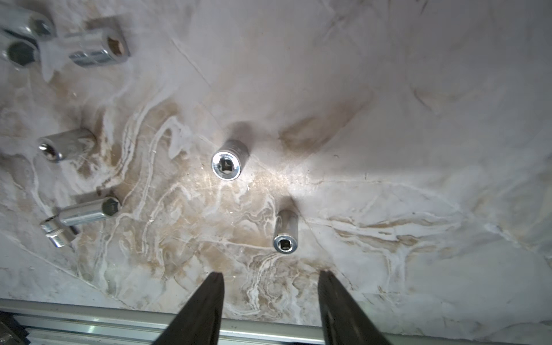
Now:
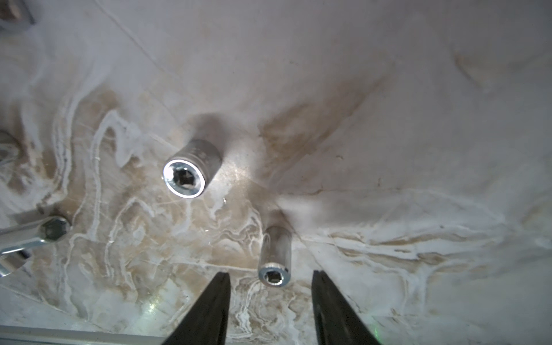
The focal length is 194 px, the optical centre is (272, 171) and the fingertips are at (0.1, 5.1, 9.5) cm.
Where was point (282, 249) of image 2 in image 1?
[291, 228]
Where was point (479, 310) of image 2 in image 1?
[449, 288]
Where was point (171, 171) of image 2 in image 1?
[218, 160]
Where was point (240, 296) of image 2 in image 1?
[253, 273]
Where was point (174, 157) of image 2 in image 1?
[220, 150]
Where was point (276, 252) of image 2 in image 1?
[287, 230]
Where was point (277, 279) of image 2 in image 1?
[287, 247]
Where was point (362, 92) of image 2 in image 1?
[352, 111]
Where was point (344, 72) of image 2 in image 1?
[340, 97]
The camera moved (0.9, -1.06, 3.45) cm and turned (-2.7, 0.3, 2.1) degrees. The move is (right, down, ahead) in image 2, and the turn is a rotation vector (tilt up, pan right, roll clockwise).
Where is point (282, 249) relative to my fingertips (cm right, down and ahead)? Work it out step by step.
In image 1: (291, 228)
Lens distortion: small
With the camera's turn undone = (291, 228) rotated by (2.7, -0.3, -2.1) degrees = (292, 217)
Parallax in y = 217 − 249 = -32 px
Pixels from centre = 217 − 171 = 46 px
Depth = (focal length × move down − pixels from centre × move ahead) ÷ parallax = (194 × (-1.06) − 46 × 3.45) ÷ (-32) = (-205.64 − 158.7) ÷ (-32) = -364.34 ÷ (-32) = 11.4 cm
Right of the camera ≈ 0.6 cm
Down from the camera ≈ 4.3 cm
From the fingertips = (right, down, depth) − fingertips = (0.6, 4.3, 11.4) − (0.1, 5.1, 9.5) = (0.5, -0.8, 1.9) cm
Would the fingertips close on that exact spot? no
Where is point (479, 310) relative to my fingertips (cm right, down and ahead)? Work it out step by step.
In image 1: (449, 288)
Lens distortion: small
With the camera's turn undone = (449, 288) rotated by (2.7, -0.3, -2.1) degrees = (447, 269)
Parallax in y = 269 − 310 = -41 px
Pixels from centre = 269 − 171 = 98 px
Depth = (focal length × move down − pixels from centre × move ahead) ÷ parallax = (194 × (-1.06) − 98 × 3.45) ÷ (-41) = (-205.64 − 338.1) ÷ (-41) = -543.74 ÷ (-41) = 13.3 cm
Right of the camera ≈ 14.3 cm
Down from the camera ≈ 8.9 cm
From the fingertips = (right, down, depth) − fingertips = (14.3, 8.9, 13.3) − (0.1, 5.1, 9.5) = (14.2, 3.8, 3.8) cm
Would the fingertips close on that exact spot? no
